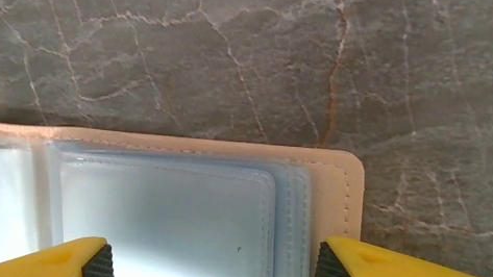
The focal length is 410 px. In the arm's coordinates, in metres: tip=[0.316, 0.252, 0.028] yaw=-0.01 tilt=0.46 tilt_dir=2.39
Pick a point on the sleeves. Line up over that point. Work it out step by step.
Sleeves: at (172, 230)
Spot straight below the gripper: (220, 246)
Gap right in the image ≈ -0.013 m
Gap up in the image ≈ 0.002 m
Image right, in the arm's axes = (cos(yaw), sin(yaw)) = (cos(-0.01), sin(-0.01)) = (1.000, -0.010)
Image up, in the arm's axes = (-sin(yaw), cos(yaw)) = (0.010, 1.000)
Move = gap right × image right + gap up × image up = -0.013 × (1.000, -0.010) + 0.002 × (0.010, 1.000) = (-0.013, 0.002) m
Target = tip + move = (0.316, 0.252) + (-0.013, 0.002) = (0.303, 0.254) m
Distance to move = √((-0.013)² + 0.002²) = 0.013 m
Already lined up (within 0.02 m)? 0.013 < 0.02, so yes
